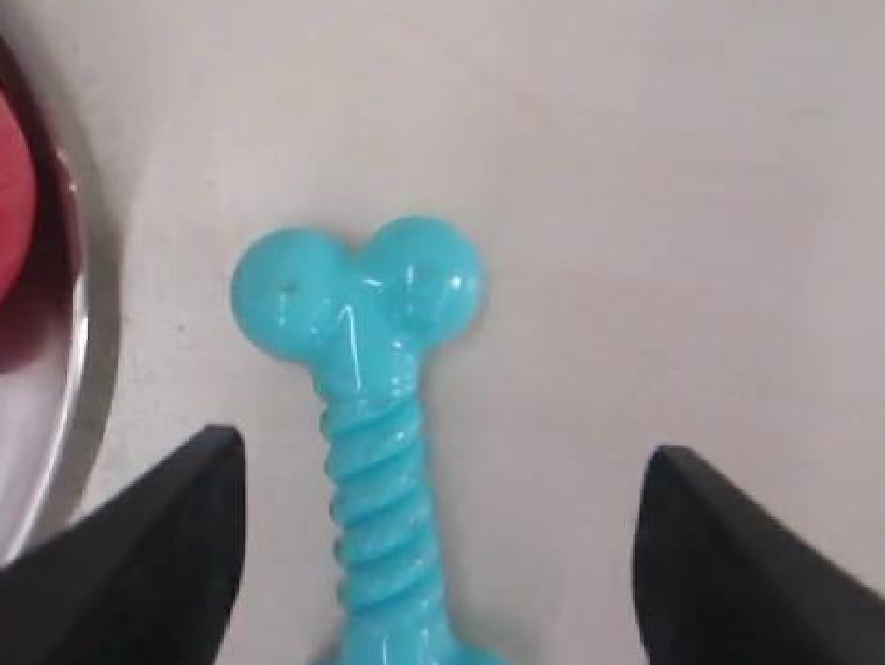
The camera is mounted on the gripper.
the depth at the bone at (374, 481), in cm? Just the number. 21.2
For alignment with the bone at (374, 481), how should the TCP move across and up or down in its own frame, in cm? left: 1.2 / down: 4.5
